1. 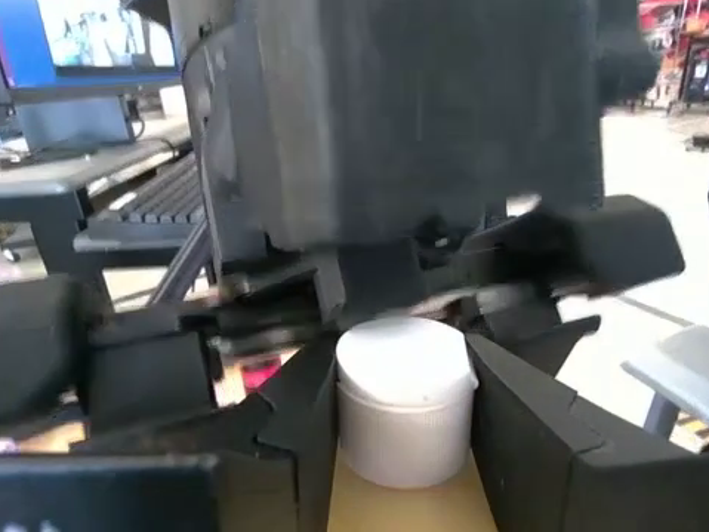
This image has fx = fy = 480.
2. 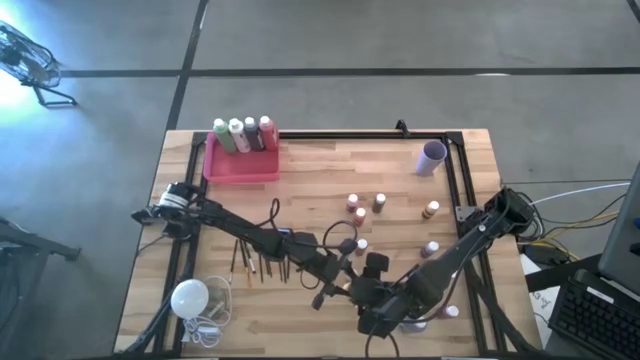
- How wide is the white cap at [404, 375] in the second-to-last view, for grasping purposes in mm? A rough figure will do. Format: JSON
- {"estimate_mm": 24}
